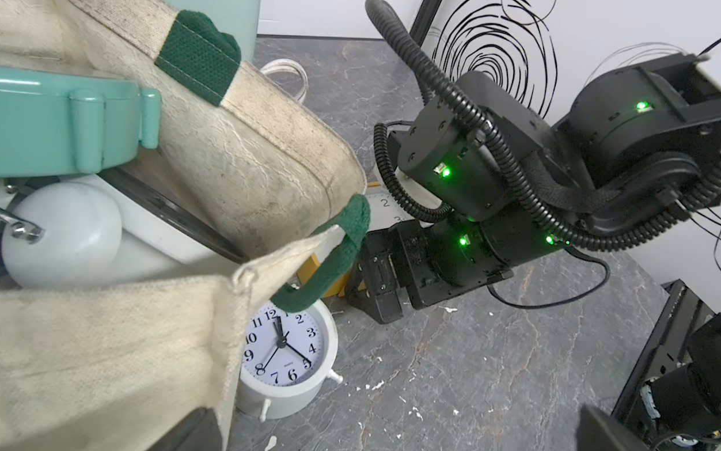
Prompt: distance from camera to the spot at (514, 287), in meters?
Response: 0.488 meters

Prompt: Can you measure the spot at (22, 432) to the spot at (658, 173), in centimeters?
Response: 25.3 centimeters

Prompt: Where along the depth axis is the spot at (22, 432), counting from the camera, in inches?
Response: 4.6 inches

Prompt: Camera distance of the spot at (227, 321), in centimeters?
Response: 12.1 centimeters

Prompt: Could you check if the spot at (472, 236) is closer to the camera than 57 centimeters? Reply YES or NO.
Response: YES

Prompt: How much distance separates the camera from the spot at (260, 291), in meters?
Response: 0.129 meters

